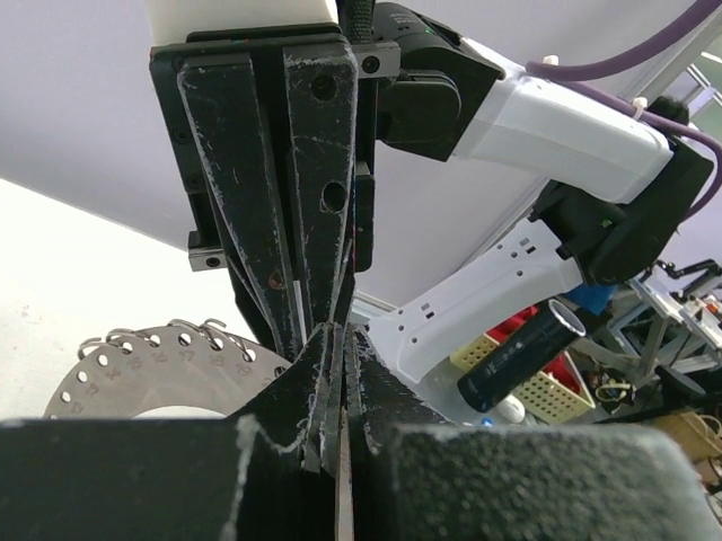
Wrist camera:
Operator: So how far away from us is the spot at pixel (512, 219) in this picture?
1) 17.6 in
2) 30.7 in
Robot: 2
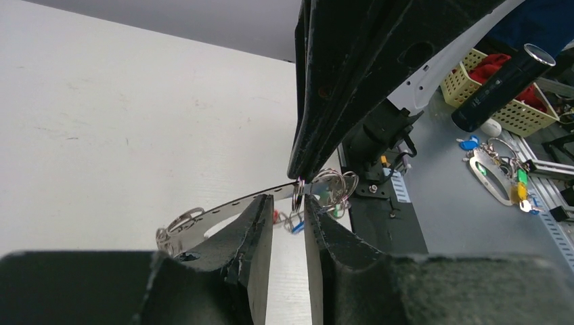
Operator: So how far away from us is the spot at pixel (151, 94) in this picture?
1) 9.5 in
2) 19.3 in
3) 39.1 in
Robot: 2
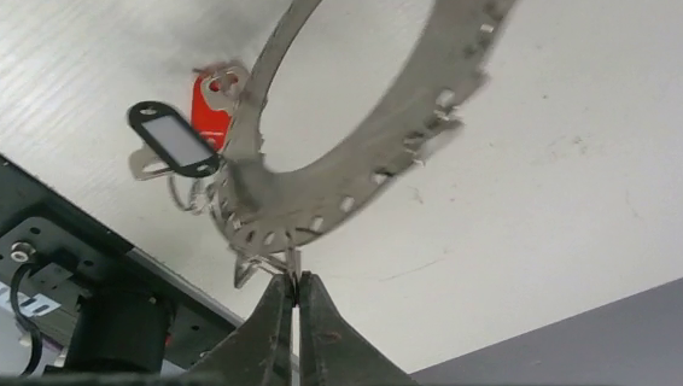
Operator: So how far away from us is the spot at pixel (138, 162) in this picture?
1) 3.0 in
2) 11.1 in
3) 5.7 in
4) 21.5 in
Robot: 2
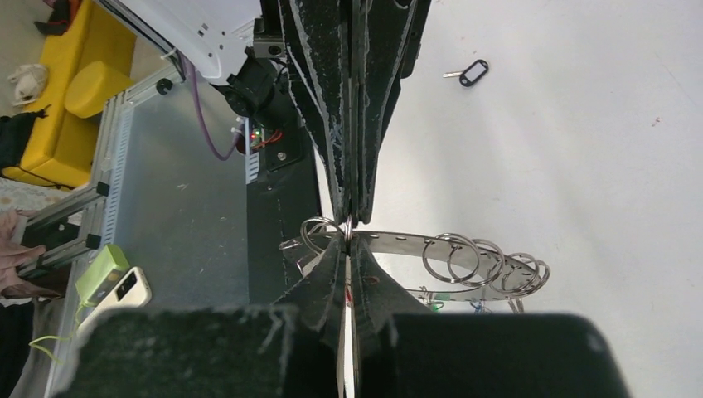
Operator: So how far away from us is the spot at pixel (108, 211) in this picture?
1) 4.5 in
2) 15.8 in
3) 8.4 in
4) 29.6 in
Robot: 4
